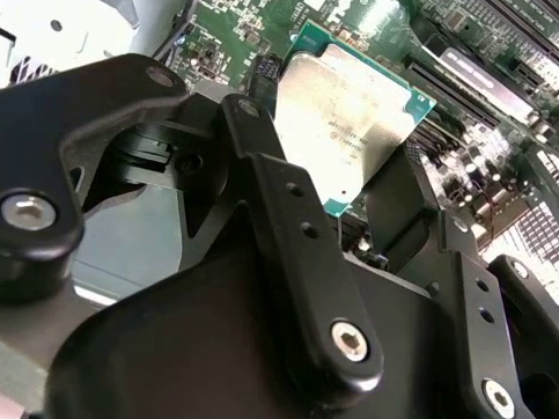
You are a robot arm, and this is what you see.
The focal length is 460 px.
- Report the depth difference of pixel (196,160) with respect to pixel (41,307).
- 5.0 cm
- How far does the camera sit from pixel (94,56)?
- 25.5 cm
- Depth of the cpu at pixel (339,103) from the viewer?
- 15.7 cm
